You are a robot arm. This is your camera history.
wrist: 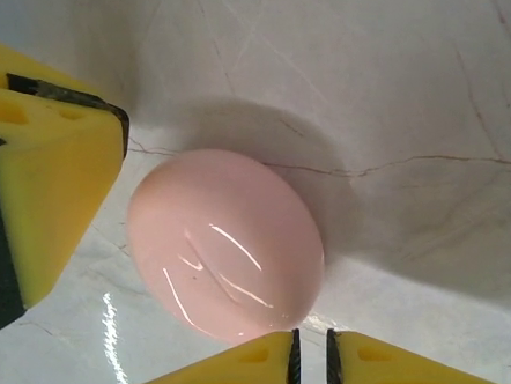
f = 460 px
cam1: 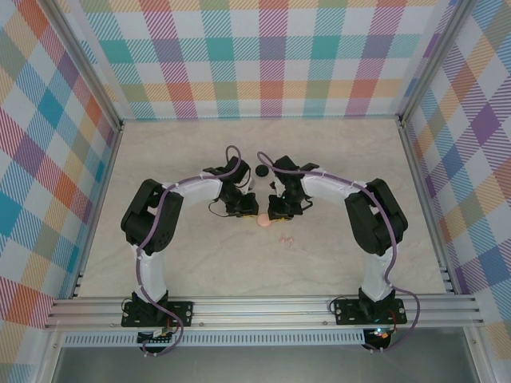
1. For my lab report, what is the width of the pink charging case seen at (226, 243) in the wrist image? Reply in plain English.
Around 0.047 meters, I'd say.
